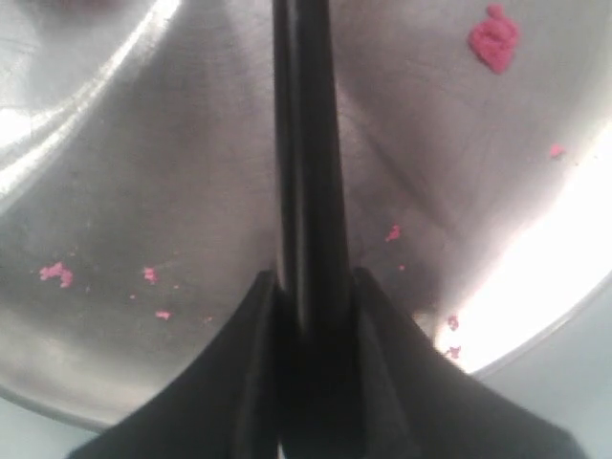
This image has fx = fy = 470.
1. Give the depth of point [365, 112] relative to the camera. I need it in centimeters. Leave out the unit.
13.2
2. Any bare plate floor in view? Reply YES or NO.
YES
